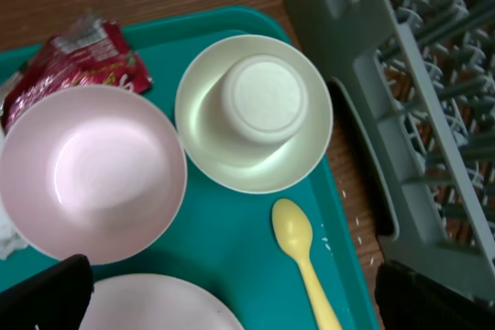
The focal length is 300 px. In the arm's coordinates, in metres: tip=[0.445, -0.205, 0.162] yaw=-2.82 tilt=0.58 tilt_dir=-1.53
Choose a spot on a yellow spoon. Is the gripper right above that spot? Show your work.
Yellow spoon: pixel (292, 228)
Spot straight below the gripper: (200, 223)
Gap right in the image ~ 0.080 m
Gap up in the image ~ -0.004 m
Image right, in the arm's axes = (cos(yaw), sin(yaw)) = (cos(-2.82), sin(-2.82)) = (-0.949, -0.316)
Image up, in the arm's axes = (-sin(yaw), cos(yaw)) = (0.316, -0.949)
Move = gap right * image right + gap up * image up = 0.080 * (-0.949, -0.316) + (-0.004) * (0.316, -0.949) = (-0.077, -0.021) m
New position = tip + move = (0.445, -0.205) + (-0.077, -0.021) = (0.368, -0.226) m
Length of the move = sqrt((-0.077)**2 + (-0.021)**2) = 0.080 m
Lined up (within 0.02 m)? 0.080 >= 0.02, so no
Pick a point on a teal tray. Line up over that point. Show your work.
Teal tray: pixel (217, 250)
Spot straight below the gripper: (200, 223)
Gap right in the image ~ 0.015 m
Gap up in the image ~ -0.023 m
Image right, in the arm's axes = (cos(yaw), sin(yaw)) = (cos(-2.82), sin(-2.82)) = (-0.949, -0.316)
Image up, in the arm's axes = (-sin(yaw), cos(yaw)) = (0.316, -0.949)
Move = gap right * image right + gap up * image up = 0.015 * (-0.949, -0.316) + (-0.023) * (0.316, -0.949) = (-0.022, 0.017) m
New position = tip + move = (0.445, -0.205) + (-0.022, 0.017) = (0.423, -0.188) m
Length of the move = sqrt((-0.022)**2 + 0.017**2) = 0.028 m
Already lined up (within 0.02 m)? 0.028 >= 0.02, so no
